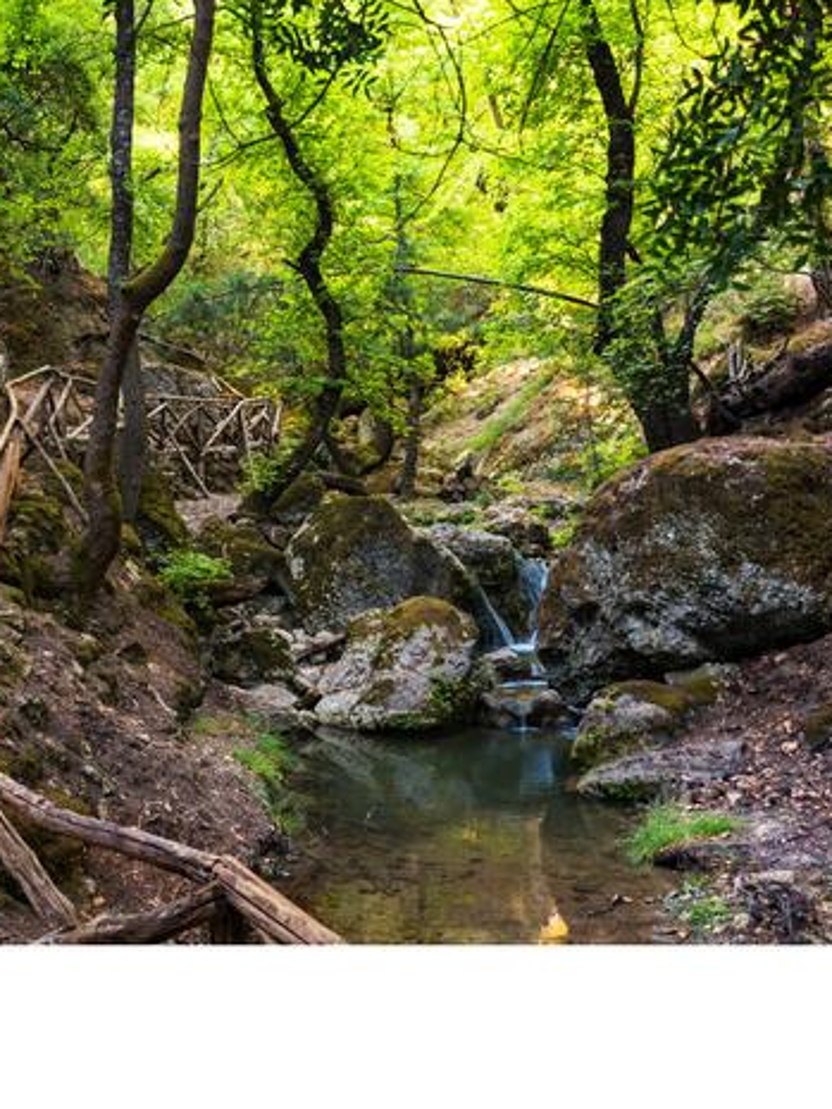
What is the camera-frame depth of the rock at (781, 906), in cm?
409.4
